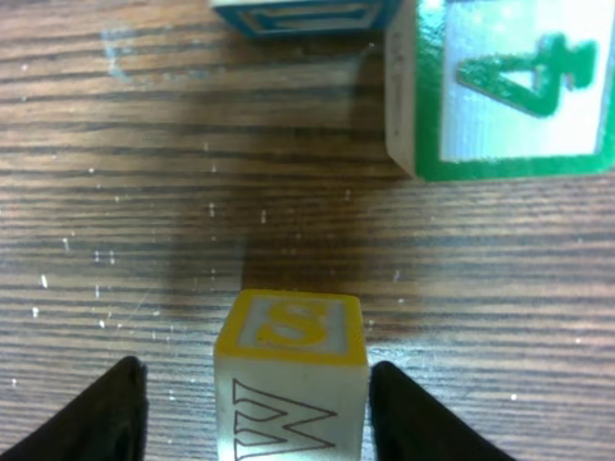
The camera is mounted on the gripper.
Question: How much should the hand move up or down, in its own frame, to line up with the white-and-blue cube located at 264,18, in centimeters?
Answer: 7.4 centimeters up

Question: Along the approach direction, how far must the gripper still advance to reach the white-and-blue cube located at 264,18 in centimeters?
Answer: 0.7 centimeters

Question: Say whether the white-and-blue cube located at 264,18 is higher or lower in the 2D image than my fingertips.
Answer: higher

